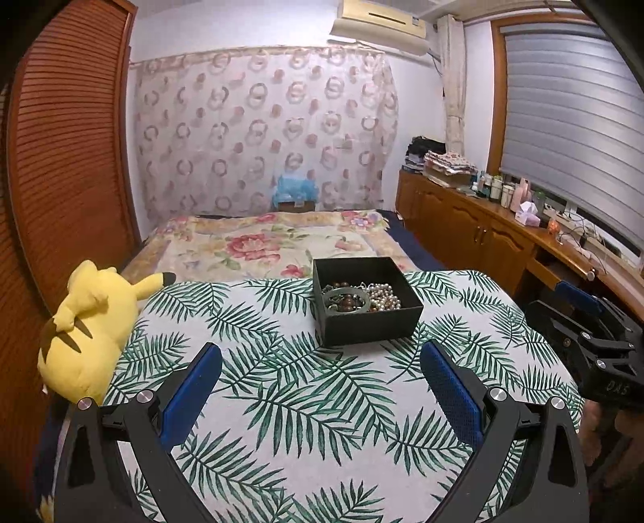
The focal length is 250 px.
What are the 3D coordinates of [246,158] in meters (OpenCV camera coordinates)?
(-0.623, -0.961, 1.837)

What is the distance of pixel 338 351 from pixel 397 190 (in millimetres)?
2265

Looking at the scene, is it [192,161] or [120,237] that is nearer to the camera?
[120,237]

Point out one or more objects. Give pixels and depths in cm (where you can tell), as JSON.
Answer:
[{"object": "black open box", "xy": [368, 324], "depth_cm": 29.5}, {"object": "yellow plush toy", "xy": [87, 328]}, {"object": "counter", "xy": [282, 410], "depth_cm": 23.1}, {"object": "pearl strand", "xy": [384, 297]}, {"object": "pale green bangle", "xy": [347, 301]}]

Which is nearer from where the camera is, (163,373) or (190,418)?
(190,418)

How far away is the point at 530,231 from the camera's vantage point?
3.123 feet

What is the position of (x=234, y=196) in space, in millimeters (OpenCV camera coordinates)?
(-759, -672, 1976)

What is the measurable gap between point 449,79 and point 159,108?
8.174ft

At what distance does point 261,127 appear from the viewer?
5.662ft

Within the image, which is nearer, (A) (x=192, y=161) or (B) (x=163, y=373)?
(B) (x=163, y=373)

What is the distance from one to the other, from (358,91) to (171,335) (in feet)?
7.228

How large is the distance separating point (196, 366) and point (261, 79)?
2177mm

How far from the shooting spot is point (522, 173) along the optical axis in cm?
125.2

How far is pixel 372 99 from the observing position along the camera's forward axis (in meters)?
1.722

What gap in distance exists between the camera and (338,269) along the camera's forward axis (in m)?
0.390

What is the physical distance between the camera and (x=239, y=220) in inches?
55.25

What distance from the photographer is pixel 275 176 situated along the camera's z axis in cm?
198.2

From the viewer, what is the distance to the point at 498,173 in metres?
1.489
